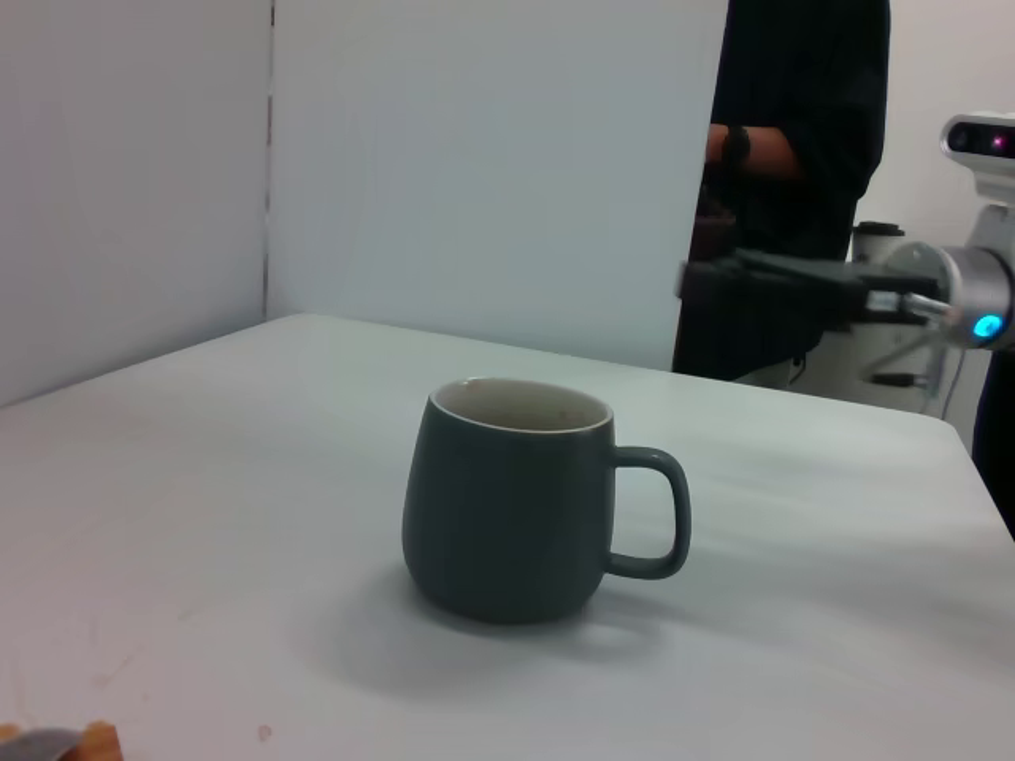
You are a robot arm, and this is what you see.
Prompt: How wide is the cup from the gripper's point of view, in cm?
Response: 12.7 cm

